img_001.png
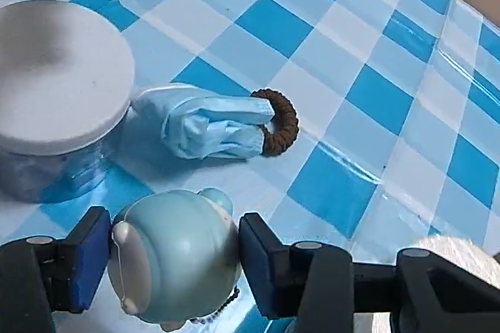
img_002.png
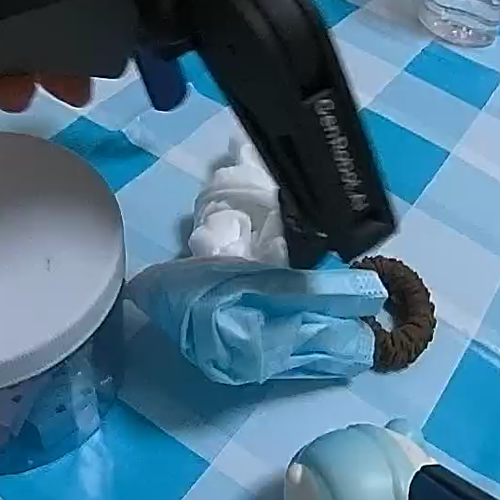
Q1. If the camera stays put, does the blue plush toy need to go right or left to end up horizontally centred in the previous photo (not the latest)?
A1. right

